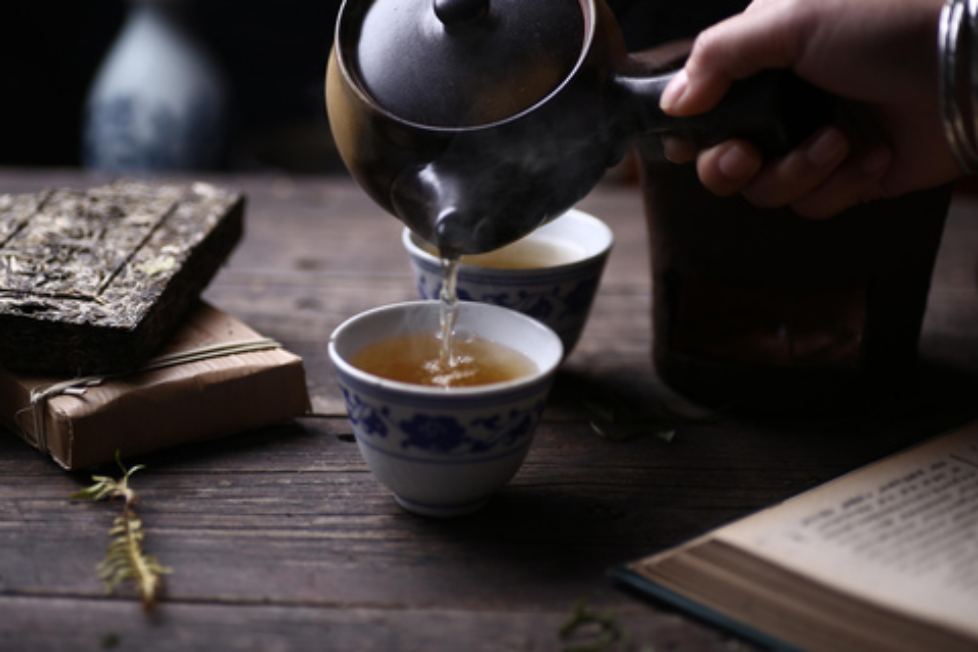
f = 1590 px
Hey, how wide's the green herb sprig near column 125, row 538?
0.6 inches.

Hey, how wide's the blue floral teacup near column 439, row 418?
2.5 inches.

How far back from the lens is the green herb sprig near column 125, row 538?
18.2 inches.

Judging from the image, how far is the tea cup rim near column 447, row 392 from the teapot handle near column 736, row 115?
4.6 inches.

In this picture, how far from the camera is the teapot handle near column 736, row 115?
18.3 inches.

Not the pixel distance, the real one: how far is the cup base near column 441, row 508 from the blue floral teacup near column 439, row 418?
1.5 inches.

